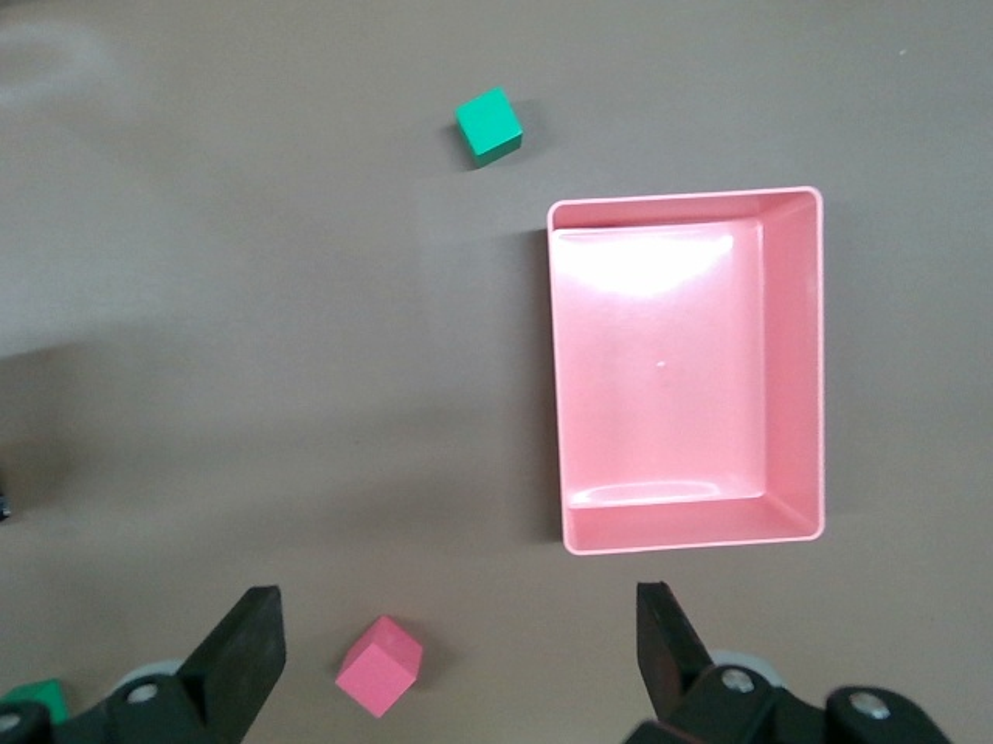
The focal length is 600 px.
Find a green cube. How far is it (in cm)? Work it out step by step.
Location: (487, 120)
Opposite edges: (475, 98), (504, 155)
Apparent size = sqrt((504 - 475)^2 + (155 - 98)^2) = 64 px
Real size: about 5.8 cm
Depth = focal length * real size / apparent size = 600 * 5.8 / 64 = 54.4 cm
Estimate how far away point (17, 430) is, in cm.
64.9
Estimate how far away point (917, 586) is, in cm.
66.3
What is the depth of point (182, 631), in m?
0.675
